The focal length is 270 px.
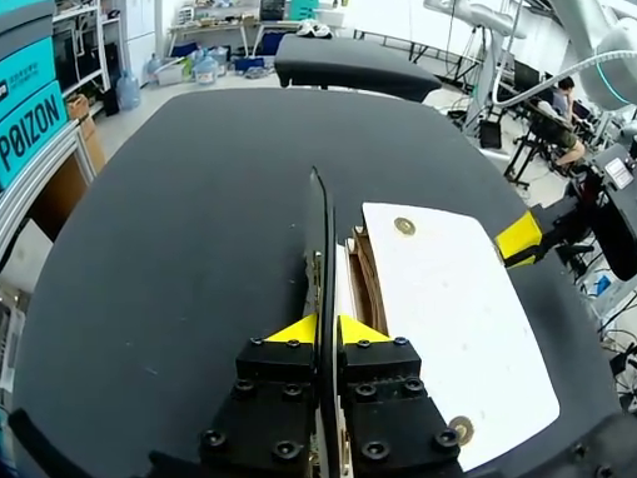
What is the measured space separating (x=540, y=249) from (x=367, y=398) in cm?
21.8

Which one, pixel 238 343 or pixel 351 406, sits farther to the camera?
pixel 238 343

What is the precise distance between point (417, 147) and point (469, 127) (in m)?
1.662

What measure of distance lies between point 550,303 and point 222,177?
443 millimetres

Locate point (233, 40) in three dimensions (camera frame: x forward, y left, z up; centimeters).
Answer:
(308.0, 135.6, 301.7)

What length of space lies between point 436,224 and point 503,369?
127 millimetres

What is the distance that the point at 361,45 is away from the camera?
1.325 m

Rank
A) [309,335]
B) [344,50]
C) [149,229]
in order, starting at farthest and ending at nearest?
1. [344,50]
2. [149,229]
3. [309,335]

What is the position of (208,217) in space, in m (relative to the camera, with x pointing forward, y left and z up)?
(0.268, 0.119, 0.022)

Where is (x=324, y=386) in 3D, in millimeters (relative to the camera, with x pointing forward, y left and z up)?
(89, -2, -56)

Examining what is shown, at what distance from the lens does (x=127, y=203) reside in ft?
0.886

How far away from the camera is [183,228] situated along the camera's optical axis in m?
0.254

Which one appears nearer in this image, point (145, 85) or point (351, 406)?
point (351, 406)

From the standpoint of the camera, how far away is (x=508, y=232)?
0.191 meters

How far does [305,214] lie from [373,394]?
9.13 inches

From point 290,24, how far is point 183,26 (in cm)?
169.3

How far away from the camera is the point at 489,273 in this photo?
0.174 m

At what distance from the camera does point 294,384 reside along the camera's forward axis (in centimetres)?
7.4

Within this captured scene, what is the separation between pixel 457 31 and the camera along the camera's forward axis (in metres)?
3.190

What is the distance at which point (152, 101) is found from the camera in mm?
2425

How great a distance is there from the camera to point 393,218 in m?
0.197

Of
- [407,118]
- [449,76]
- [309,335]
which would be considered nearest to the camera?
[309,335]

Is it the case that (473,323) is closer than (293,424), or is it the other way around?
(293,424)
